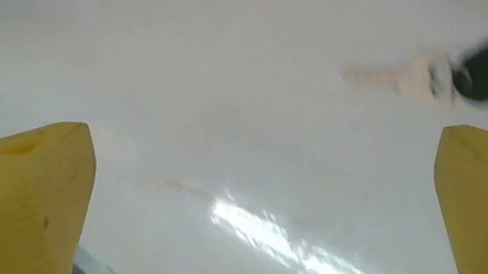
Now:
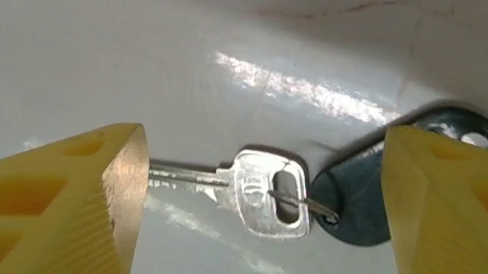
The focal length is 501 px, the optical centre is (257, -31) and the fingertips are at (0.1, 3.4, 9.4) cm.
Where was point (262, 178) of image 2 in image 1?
[419, 70]
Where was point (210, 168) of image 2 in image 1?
[390, 65]
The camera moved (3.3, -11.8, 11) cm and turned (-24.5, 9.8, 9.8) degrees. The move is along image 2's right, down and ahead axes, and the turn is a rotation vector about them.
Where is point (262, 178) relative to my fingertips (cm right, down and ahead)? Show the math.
Match in image 1: (419, 70)
Lens distortion: small
Without the rotation = (419, 70) rotated by (24.5, -9.8, -9.8) degrees = (325, -168)
Shift in y = -168 - 178 = -346 px
Pixels from centre = -168 - (-31) = -137 px
Depth = (focal length × move down - pixels from centre × move ahead) / shift = (501 × (-11.8) - (-137) × 11) / (-346) = (-5911.8 - (-1507)) / (-346) = -4404.8 / (-346) = 12.7 cm
Right of the camera = (x - centre x) × depth / focal length = (262 - 257) × 12.7 / 501 = 0.1 cm
Down from the camera = (y - centre y) × depth / focal length = (178 - (-31)) × 12.7 / 501 = 5.3 cm
Offset = (right, down, depth) - fingertips = (0.1, 5.3, 12.7) - (0.1, 3.4, 9.4) = (0.0, 1.9, 3.3) cm
Between the fingers? no
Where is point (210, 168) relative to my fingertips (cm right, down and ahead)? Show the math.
Match in image 1: (390, 65)
Lens distortion: small
Without the rotation = (390, 65) rotated by (24.5, -9.8, -9.8) degrees = (298, -169)
Shift in y = -169 - 168 = -337 px
Pixels from centre = -169 - (-31) = -138 px
Depth = (focal length × move down - pixels from centre × move ahead) / shift = (501 × (-11.8) - (-138) × 11) / (-337) = (-5911.8 - (-1518)) / (-337) = -4393.8 / (-337) = 13.0 cm
Right of the camera = (x - centre x) × depth / focal length = (210 - 257) × 13.0 / 501 = -1.2 cm
Down from the camera = (y - centre y) × depth / focal length = (168 - (-31)) × 13.0 / 501 = 5.2 cm
Offset = (right, down, depth) - fingertips = (-1.2, 5.2, 13.0) - (0.1, 3.4, 9.4) = (-1.3, 1.8, 3.6) cm
Between the fingers? no
